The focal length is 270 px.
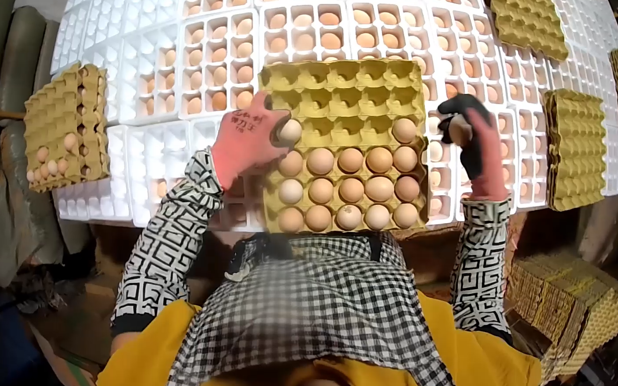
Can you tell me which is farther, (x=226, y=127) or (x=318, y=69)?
(x=318, y=69)

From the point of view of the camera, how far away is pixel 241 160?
0.347m

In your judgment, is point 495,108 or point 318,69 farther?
point 495,108

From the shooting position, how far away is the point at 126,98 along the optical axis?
508mm

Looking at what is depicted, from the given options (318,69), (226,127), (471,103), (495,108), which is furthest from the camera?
(495,108)

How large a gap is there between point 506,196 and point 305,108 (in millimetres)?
347

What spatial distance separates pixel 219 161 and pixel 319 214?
190 millimetres

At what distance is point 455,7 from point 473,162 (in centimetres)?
42.7

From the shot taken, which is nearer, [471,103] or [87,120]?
[471,103]

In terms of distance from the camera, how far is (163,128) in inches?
20.56

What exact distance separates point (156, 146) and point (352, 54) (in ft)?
1.525

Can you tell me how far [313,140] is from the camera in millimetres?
445

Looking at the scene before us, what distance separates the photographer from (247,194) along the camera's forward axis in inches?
21.21

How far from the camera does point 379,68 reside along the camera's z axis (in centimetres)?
41.2

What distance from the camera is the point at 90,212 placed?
55.0 cm

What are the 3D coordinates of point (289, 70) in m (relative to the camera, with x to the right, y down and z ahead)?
(-0.030, -0.207, 0.419)

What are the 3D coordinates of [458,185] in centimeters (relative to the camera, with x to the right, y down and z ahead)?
(31.7, -1.1, 50.6)

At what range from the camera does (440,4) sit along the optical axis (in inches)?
17.49

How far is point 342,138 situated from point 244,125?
0.565 ft

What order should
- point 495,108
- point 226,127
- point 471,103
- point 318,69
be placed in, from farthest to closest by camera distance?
point 495,108, point 318,69, point 226,127, point 471,103

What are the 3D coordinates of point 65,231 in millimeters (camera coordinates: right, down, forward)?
(-1184, 218, 905)

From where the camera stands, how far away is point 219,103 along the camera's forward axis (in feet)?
1.749

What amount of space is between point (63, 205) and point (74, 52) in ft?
1.561
